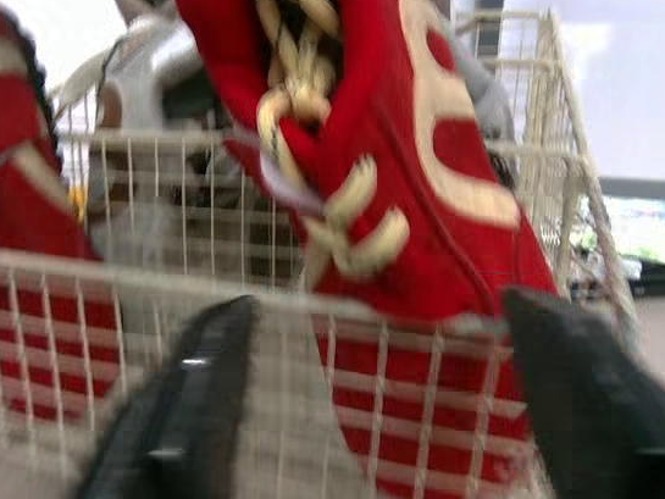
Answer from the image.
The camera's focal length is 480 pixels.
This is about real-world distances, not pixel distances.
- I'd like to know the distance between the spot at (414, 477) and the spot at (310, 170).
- About 0.084 m
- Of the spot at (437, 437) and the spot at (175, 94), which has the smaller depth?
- The spot at (437, 437)
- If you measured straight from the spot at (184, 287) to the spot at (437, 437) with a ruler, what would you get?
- About 0.070 m
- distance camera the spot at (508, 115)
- About 0.153 m
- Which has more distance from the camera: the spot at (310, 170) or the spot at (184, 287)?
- The spot at (184, 287)
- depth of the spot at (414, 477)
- About 0.121 m
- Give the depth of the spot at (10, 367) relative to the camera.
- About 0.167 m
